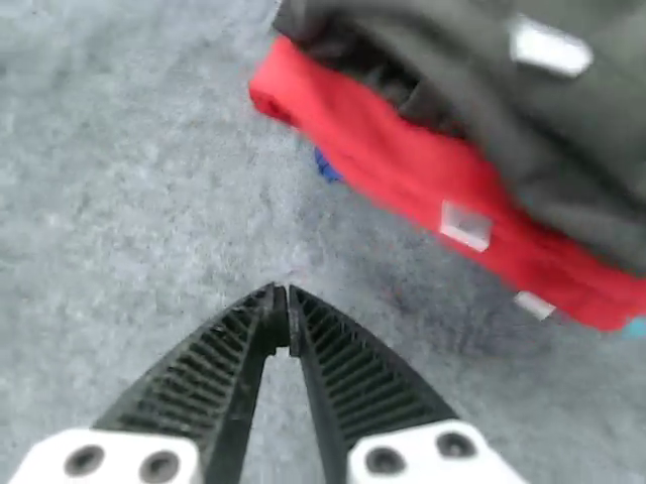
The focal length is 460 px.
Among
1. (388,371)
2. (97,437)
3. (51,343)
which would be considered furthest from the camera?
(51,343)

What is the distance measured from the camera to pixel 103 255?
20.7 cm

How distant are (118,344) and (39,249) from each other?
0.05 meters

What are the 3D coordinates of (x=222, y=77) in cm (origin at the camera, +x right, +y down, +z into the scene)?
(-4.6, -7.8, 22.1)

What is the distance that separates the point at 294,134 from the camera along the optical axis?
0.22m

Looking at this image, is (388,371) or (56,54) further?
(56,54)

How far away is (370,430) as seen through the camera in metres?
0.09

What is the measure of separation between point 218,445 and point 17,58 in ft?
0.72

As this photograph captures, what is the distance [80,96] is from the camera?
218 millimetres

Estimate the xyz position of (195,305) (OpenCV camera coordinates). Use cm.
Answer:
(-5.4, 2.9, 20.3)

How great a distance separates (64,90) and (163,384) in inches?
7.19

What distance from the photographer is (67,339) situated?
0.20 m

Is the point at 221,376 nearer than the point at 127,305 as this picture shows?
Yes

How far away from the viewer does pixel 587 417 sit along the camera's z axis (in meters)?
0.20

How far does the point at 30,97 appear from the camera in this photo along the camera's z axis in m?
0.21

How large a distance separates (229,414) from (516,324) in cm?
15.8

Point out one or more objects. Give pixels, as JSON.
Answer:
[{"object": "red shirt", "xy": [404, 151]}]

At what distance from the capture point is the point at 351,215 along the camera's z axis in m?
0.22
